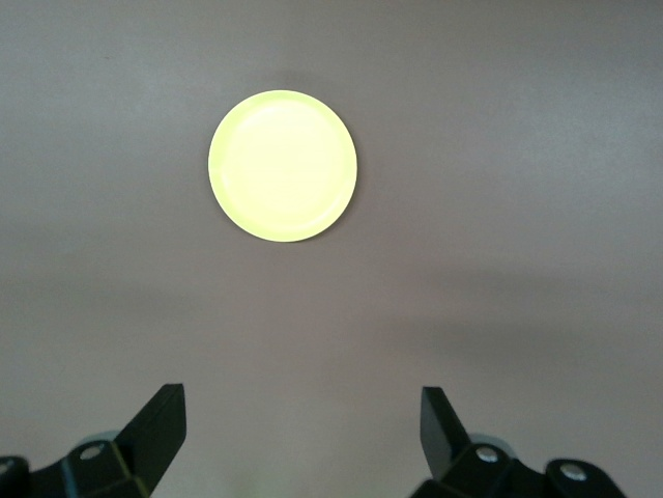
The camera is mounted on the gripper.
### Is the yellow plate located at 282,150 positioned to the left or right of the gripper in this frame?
left

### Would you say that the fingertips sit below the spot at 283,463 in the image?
no

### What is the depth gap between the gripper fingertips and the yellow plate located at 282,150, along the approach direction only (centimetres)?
36 centimetres

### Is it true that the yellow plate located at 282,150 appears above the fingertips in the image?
yes

